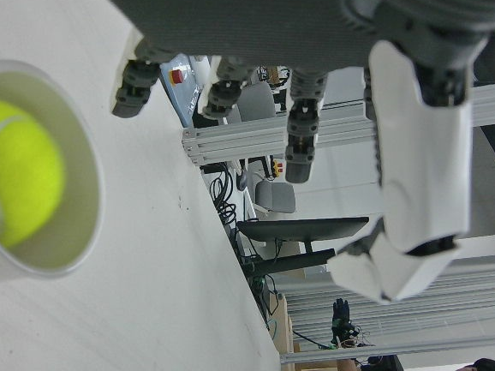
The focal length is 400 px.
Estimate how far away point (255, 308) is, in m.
1.190
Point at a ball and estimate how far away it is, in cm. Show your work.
Pixel: (16, 182)
Edge pixels: (25, 113), (25, 239)
Apparent size = 239 - 113 = 126 px
True size: about 5.9 cm
Distance from the camera = focal length * true size / apparent size = 400 * 5.9 / 126 = 18.7 cm
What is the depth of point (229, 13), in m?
0.081
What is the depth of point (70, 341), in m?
0.319
